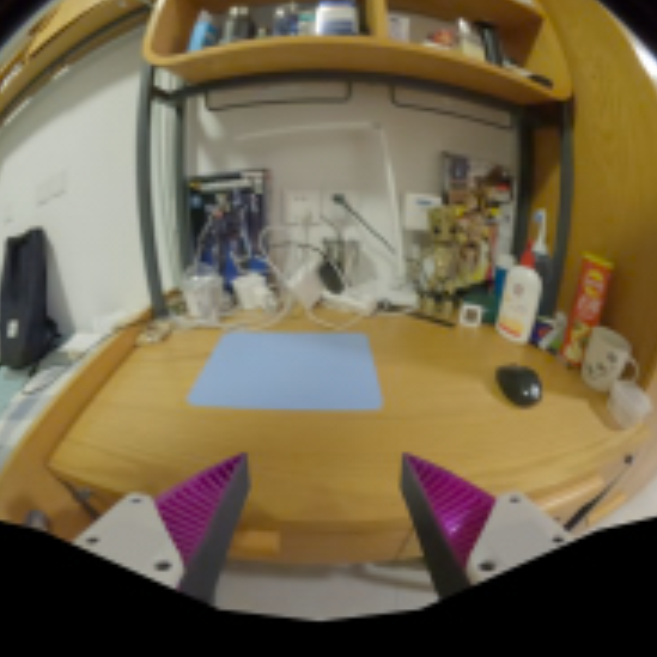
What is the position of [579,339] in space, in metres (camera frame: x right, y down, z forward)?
(0.470, 0.016, 0.442)

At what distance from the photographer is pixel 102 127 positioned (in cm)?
57.4

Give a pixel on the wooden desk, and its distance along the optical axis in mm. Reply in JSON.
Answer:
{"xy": [314, 468], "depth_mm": 307}

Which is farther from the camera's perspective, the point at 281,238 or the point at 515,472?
the point at 281,238

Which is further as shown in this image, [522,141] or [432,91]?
[522,141]

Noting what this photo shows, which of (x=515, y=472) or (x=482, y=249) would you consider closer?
(x=515, y=472)

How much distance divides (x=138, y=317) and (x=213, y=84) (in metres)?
0.520

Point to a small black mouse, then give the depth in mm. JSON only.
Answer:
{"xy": [518, 385], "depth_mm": 382}

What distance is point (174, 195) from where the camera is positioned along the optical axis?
68.1 cm

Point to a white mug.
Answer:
(612,360)

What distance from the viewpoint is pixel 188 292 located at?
0.595 m

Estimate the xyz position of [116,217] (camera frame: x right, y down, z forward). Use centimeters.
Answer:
(-61.0, -32.9, 71.4)

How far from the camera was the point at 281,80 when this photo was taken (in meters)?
0.485

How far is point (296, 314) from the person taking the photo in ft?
2.157

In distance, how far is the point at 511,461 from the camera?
294mm

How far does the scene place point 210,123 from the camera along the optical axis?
62.1 cm

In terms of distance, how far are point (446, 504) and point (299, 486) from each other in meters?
0.218

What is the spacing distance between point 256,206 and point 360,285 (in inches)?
12.20

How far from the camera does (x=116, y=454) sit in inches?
11.74

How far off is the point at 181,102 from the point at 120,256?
482 mm
